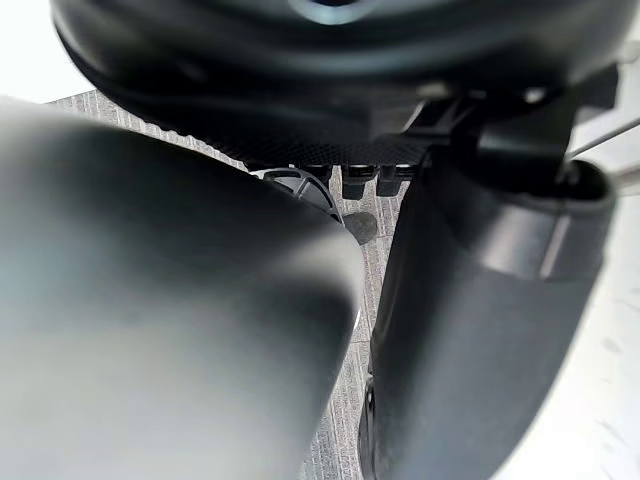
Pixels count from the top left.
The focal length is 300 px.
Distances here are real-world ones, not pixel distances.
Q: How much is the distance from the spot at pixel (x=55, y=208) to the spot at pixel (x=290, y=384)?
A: ~5.2 cm
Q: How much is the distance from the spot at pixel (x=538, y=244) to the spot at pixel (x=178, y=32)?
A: ~5.8 cm
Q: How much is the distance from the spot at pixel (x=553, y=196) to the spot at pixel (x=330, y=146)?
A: ~4.2 cm
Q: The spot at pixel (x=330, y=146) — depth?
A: Somewhere near 6.5 cm.
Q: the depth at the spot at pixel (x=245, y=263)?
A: Looks like 6.4 cm.
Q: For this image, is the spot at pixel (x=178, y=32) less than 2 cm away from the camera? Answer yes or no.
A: No
